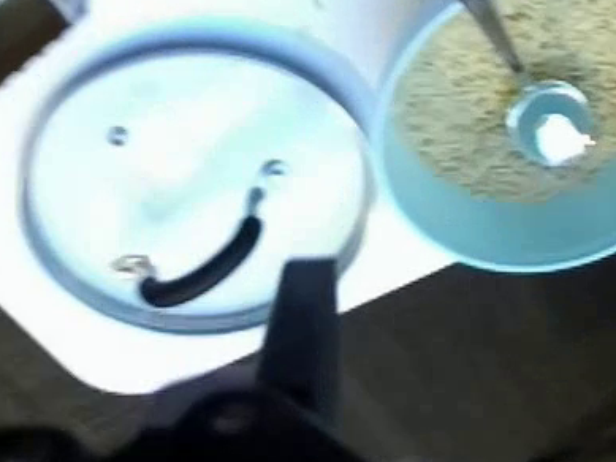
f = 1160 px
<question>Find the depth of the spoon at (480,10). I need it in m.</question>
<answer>Roughly 0.436 m.</answer>
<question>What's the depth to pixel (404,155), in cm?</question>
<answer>It's about 52.4 cm away.</answer>
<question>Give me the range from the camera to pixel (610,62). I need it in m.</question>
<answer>0.514 m or so.</answer>
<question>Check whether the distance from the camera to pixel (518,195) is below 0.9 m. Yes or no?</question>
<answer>yes</answer>
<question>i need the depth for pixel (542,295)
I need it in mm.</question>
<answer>Somewhere near 1516 mm.</answer>
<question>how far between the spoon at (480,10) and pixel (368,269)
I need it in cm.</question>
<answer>~20.5 cm</answer>
